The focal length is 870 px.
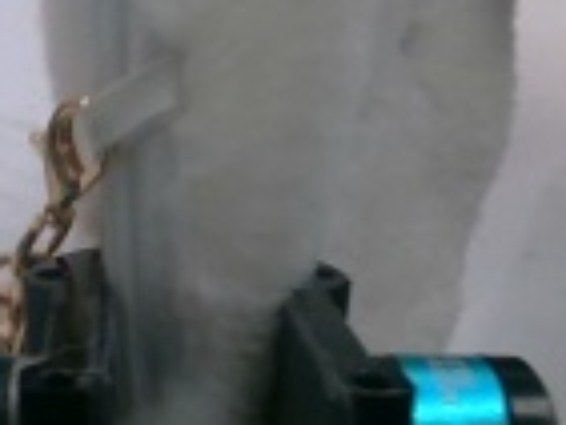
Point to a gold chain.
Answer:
(34, 238)

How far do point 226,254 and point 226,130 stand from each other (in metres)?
0.015

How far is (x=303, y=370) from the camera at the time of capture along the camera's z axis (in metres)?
0.094

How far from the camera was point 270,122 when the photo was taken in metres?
0.102

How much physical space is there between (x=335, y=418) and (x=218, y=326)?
0.030 metres

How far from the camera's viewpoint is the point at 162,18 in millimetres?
100

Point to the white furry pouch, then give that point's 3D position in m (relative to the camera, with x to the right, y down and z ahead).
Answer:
(274,94), at (-0.001, -0.013, 0.102)

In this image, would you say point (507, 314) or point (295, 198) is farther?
point (507, 314)

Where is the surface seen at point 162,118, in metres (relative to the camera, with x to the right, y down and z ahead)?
(-0.014, -0.011, 0.103)

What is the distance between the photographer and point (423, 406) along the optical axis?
0.087 metres

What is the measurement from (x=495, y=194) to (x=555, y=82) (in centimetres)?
10.1

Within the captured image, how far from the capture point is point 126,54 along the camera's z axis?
0.101m

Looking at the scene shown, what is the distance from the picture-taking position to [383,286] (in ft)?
0.549

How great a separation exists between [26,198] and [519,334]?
0.457 ft

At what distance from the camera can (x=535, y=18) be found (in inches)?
17.35

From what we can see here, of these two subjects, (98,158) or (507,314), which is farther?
(507,314)

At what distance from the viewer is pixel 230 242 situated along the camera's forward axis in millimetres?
109

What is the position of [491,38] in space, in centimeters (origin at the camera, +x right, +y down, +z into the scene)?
(3.8, -3.3, 18.4)
